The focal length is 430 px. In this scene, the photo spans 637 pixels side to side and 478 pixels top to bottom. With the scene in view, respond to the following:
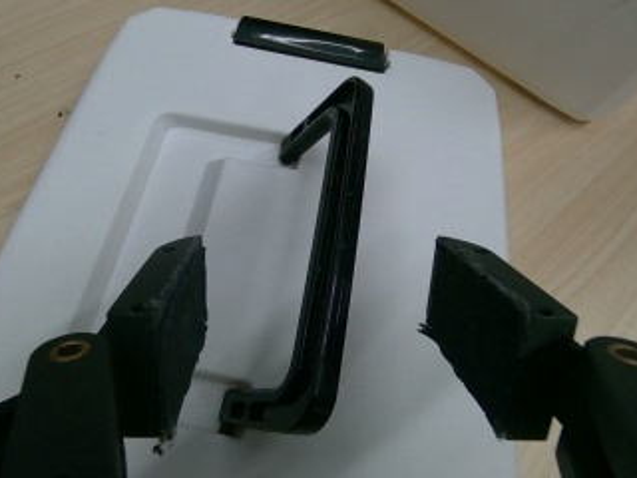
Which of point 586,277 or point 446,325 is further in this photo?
point 586,277

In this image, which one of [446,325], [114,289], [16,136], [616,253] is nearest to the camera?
[446,325]

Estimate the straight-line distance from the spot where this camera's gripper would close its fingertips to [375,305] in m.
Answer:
0.046

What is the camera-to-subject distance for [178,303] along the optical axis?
77mm

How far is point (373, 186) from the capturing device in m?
0.172

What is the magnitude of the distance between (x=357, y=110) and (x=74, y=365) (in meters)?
0.101

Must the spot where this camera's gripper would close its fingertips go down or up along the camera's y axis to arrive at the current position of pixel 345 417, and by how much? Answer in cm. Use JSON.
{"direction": "down", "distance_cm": 4.8}

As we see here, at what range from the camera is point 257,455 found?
127 mm

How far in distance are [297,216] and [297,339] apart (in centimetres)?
6.3

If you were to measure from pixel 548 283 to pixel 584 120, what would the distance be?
0.093 m

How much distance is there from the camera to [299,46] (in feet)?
0.633

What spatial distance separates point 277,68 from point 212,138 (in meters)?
0.045

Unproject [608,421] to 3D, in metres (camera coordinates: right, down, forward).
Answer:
(0.038, 0.024, 0.060)

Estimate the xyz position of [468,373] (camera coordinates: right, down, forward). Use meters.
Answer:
(0.030, 0.027, 0.088)

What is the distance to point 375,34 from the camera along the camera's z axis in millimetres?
245

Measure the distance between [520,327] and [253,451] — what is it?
0.291 feet

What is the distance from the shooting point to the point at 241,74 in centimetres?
18.4

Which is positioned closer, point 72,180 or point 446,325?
point 446,325

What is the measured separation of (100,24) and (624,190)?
0.280m

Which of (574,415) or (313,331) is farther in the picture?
(313,331)

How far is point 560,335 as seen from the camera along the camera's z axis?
7.3 centimetres

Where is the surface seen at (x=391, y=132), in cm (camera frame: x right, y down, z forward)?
(3.0, -4.4, 18.4)

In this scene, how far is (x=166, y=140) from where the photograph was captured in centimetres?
17.0

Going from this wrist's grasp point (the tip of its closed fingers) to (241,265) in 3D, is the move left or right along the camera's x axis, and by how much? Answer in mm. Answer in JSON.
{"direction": "left", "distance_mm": 26}

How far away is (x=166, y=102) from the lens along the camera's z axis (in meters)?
0.173

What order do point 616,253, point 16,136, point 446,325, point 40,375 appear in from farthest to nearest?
1. point 616,253
2. point 16,136
3. point 446,325
4. point 40,375

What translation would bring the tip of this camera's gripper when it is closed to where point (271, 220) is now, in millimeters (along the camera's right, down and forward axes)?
(-17, -14, 42)
